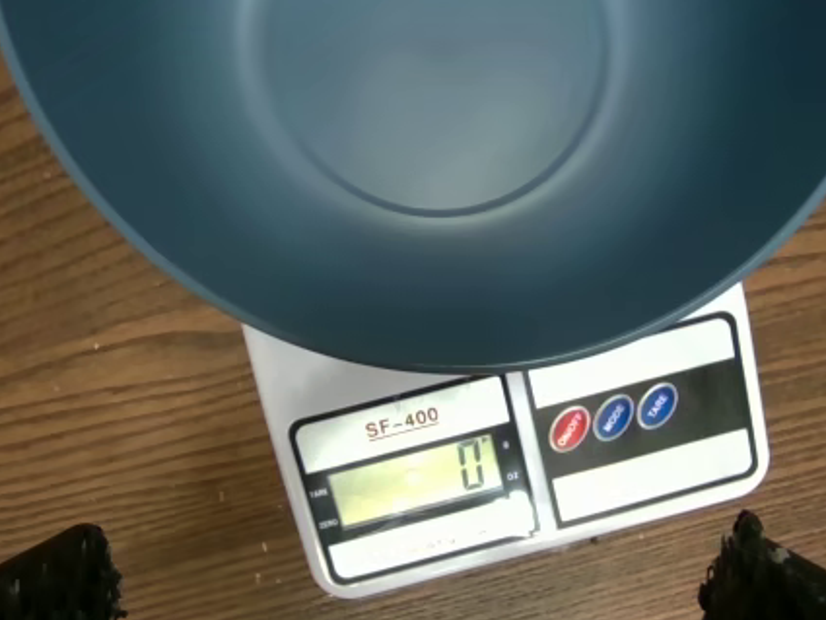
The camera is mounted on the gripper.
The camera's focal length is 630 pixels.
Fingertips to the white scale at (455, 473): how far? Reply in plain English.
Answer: About 10.3 cm from the white scale at (455, 473).
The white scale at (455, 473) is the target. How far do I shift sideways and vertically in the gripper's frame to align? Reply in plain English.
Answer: The alignment correction needed for the white scale at (455, 473) in the end effector's frame is 1.0 cm to the right and 5.2 cm down.
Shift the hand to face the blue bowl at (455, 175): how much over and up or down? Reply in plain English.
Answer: Move the gripper 0.9 cm to the right and 3.5 cm up.
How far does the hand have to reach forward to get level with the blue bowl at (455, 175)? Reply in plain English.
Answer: Still 11.1 cm.
